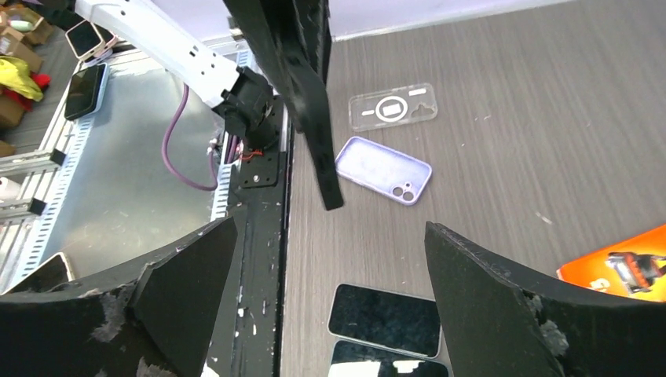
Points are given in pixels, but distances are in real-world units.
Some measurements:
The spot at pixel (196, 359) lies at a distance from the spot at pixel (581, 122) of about 61.4 centimeters.
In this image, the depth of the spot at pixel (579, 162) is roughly 49.5 centimeters.
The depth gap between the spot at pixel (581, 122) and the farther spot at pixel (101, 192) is 13.8 centimeters.
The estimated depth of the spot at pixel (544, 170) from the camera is 50.0 centimeters.
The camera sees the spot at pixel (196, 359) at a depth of 11.3 centimeters.
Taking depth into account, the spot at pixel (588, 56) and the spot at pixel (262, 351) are 70.6 centimeters apart.
